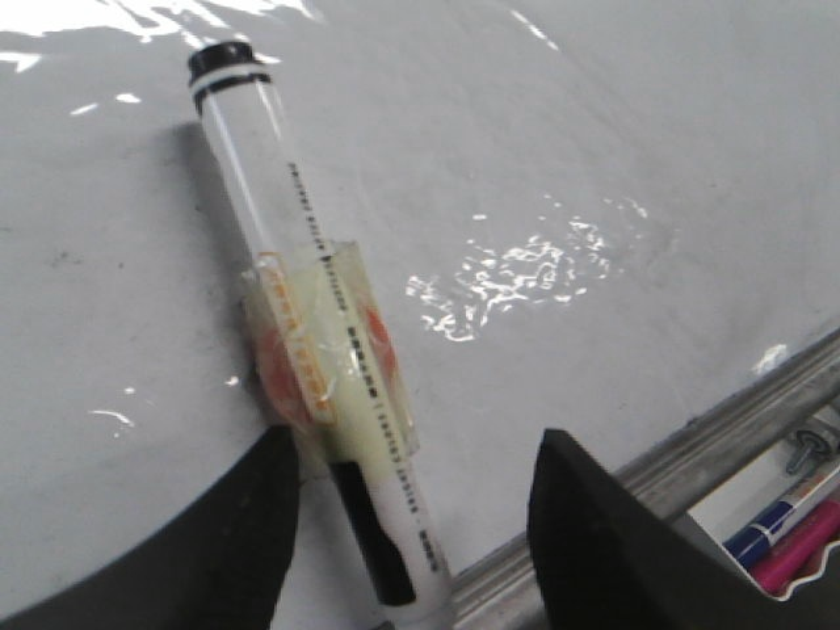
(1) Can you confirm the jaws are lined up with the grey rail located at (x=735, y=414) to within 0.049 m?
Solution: no
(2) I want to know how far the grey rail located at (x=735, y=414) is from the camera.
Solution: The camera is 0.22 m from the grey rail located at (x=735, y=414).
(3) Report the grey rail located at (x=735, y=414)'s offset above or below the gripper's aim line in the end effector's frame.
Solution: In the gripper frame, the vertical correction needed to align with the grey rail located at (x=735, y=414) is 0.04 m down.
